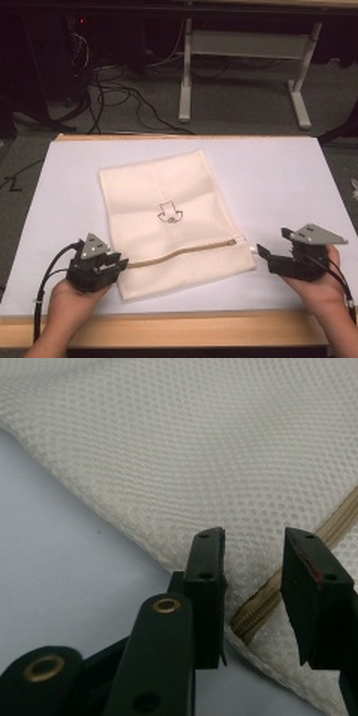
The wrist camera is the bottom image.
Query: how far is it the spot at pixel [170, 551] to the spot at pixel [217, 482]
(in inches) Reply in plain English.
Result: The real-world distance between the spot at pixel [170, 551] and the spot at pixel [217, 482] is approximately 1.7 inches.
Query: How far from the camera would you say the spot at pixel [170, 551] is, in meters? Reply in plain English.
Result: The spot at pixel [170, 551] has a depth from the camera of 0.129 meters.
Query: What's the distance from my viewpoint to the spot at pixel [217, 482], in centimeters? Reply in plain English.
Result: The z-distance from the camera to the spot at pixel [217, 482] is 15.2 centimeters.
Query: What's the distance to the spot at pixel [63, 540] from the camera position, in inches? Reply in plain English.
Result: Looking through the camera, the spot at pixel [63, 540] is about 6.6 inches away.
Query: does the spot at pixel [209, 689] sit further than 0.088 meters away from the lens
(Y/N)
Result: Y.
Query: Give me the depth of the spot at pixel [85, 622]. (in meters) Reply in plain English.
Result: Looking through the camera, the spot at pixel [85, 622] is about 0.148 meters away.
